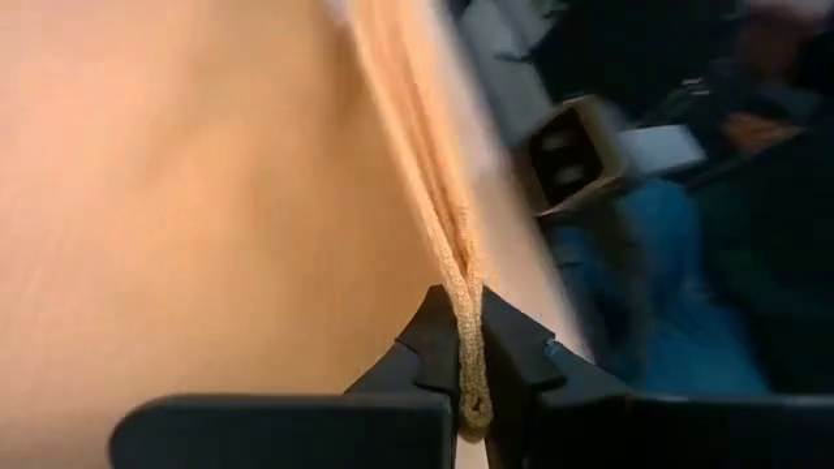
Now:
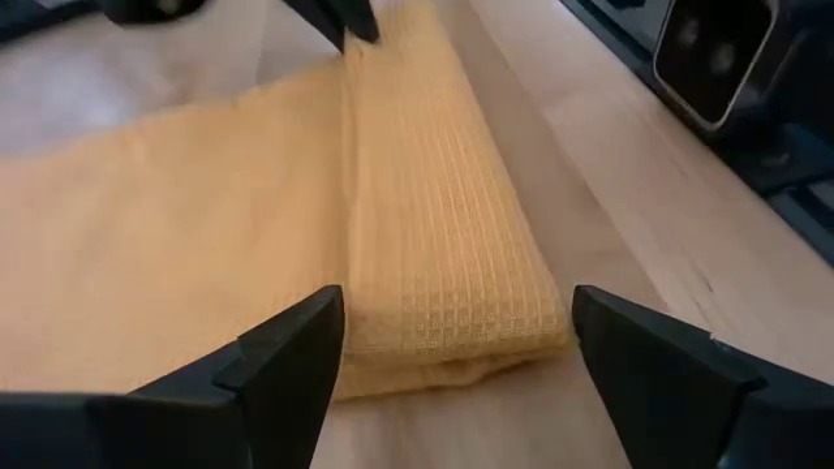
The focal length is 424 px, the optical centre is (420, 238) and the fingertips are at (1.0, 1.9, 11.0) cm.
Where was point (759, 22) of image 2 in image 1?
[596, 165]
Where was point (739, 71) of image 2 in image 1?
[573, 187]
